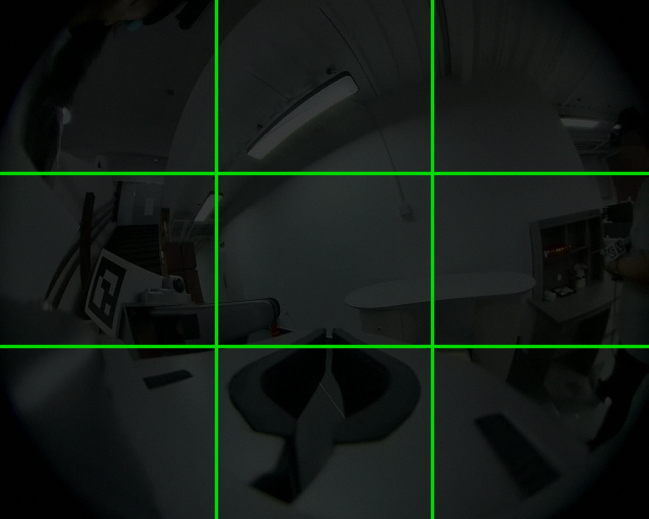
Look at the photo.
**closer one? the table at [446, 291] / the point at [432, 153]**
the table at [446, 291]

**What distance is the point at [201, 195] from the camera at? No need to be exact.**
233 centimetres

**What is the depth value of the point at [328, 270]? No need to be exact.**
165 centimetres

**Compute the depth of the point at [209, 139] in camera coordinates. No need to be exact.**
127 centimetres

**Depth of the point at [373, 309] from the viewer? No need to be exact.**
80 centimetres

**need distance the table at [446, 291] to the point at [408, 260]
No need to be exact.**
50 centimetres

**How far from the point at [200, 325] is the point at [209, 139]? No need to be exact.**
228 centimetres

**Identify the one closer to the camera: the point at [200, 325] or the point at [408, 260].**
the point at [200, 325]

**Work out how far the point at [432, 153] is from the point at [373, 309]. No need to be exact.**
131 centimetres

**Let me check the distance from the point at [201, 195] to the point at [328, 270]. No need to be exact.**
284 centimetres

